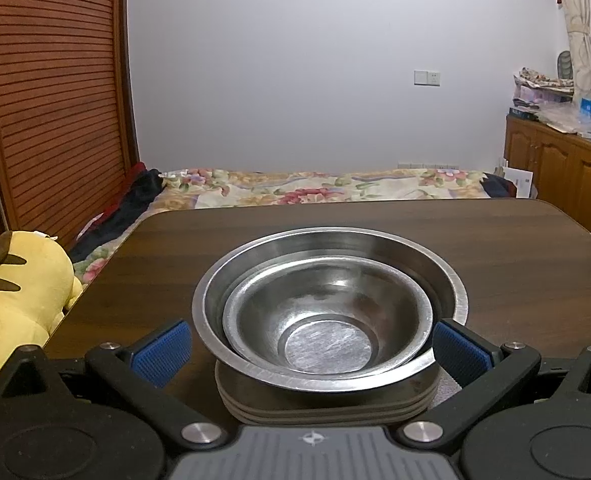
Compare the depth of the point at (111, 107) and the point at (558, 27). Which is farther?
(A) the point at (558, 27)
(B) the point at (111, 107)
Answer: A
need distance the point at (111, 107) to the point at (275, 239)
(A) 117 centimeters
(B) 235 centimeters
Answer: A
Find the distance between the point at (329, 367) and the point at (474, 234).
(A) 15 centimeters
(B) 4 centimeters
(C) 31 centimeters
(D) 8 centimeters
Answer: C
What depth would a depth sensor at the camera report for the point at (578, 252)?
(A) 82 centimeters
(B) 39 centimeters
Answer: B
Assess if the point at (341, 298) is at a larger distance from the camera than the point at (329, 367).
(A) Yes
(B) No
Answer: A
